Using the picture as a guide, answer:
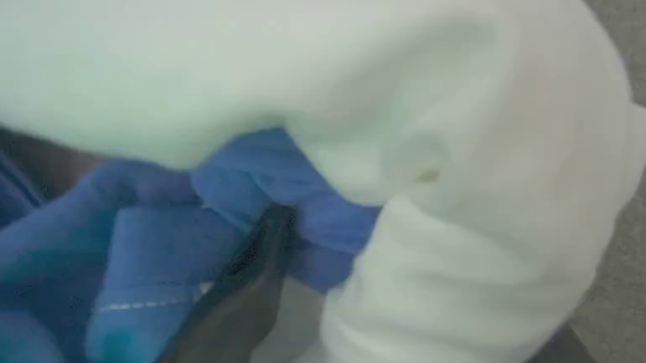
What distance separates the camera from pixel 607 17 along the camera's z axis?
0.404 ft

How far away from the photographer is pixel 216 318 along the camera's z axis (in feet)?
0.240

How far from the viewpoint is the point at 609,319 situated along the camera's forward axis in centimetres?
10.0

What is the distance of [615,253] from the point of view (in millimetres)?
102
